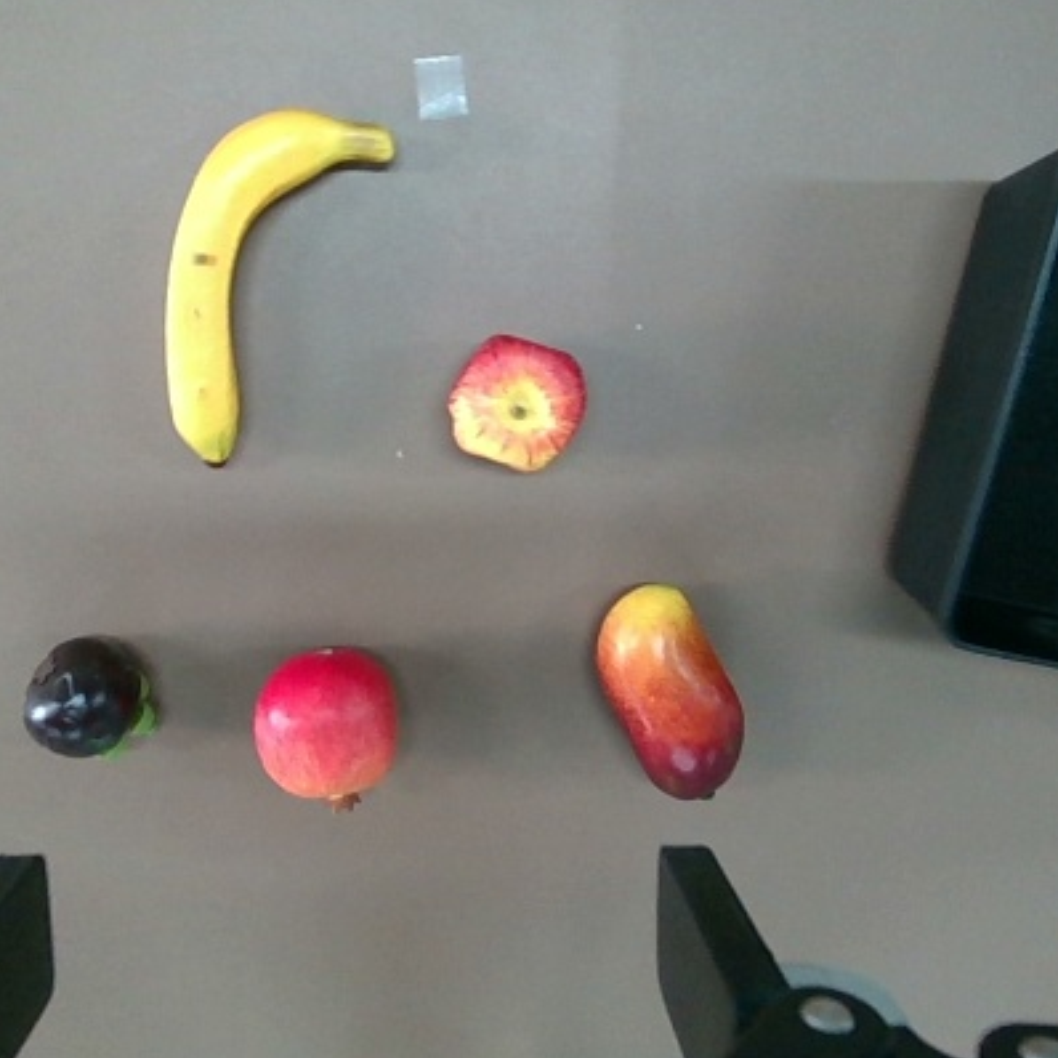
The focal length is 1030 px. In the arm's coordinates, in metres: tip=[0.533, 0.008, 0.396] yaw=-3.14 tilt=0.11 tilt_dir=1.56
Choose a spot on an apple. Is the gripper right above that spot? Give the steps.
Apple: at (519, 394)
Where the gripper would land: (407, 451)
Gap right in the picture ~ 0.055 m
Gap up in the picture ~ 0.036 m
Picture right, in the arm's axes = (cos(yaw), sin(yaw)) = (cos(-3.14), sin(-3.14)) = (-1.000, -0.002)
Picture up, in the arm's axes = (-sin(yaw), cos(yaw)) = (0.002, -1.000)
Move = gap right * picture right + gap up * picture up = 0.055 * (-1.000, -0.002) + 0.036 * (0.002, -1.000) = (-0.055, -0.036) m
Target = tip + move = (0.533, 0.008) + (-0.055, -0.036) = (0.478, -0.028) m
Length of the move = sqrt((-0.055)**2 + (-0.036)**2) = 0.066 m
Lined up (within 0.02 m)? 0.066 >= 0.02, so no
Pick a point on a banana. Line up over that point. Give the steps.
Banana: at (277, 152)
Where the gripper would land: (407, 451)
Gap right in the picture ~ -0.059 m
Gap up in the picture ~ 0.153 m
Picture right, in the arm's axes = (cos(yaw), sin(yaw)) = (cos(-3.14), sin(-3.14)) = (-1.000, -0.002)
Picture up, in the arm's axes = (-sin(yaw), cos(yaw)) = (0.002, -1.000)
Move = gap right * picture right + gap up * picture up = -0.059 * (-1.000, -0.002) + 0.153 * (0.002, -1.000) = (0.059, -0.153) m
Target = tip + move = (0.533, 0.008) + (0.059, -0.153) = (0.592, -0.145) m
Length of the move = sqrt(0.059**2 + (-0.153)**2) = 0.164 m
Lined up to begin with (within 0.02 m)? 0.164 >= 0.02, so no
